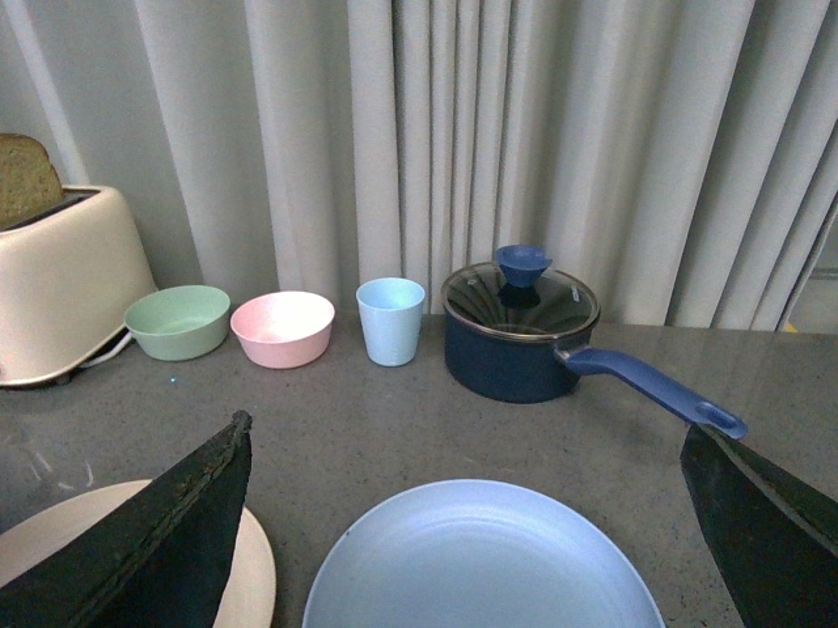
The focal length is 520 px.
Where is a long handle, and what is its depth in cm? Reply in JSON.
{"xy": [644, 378], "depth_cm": 42.9}
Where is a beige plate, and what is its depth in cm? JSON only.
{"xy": [45, 533], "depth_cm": 37.3}
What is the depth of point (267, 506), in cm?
42.5
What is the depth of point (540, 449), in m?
0.490
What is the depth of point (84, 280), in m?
0.576
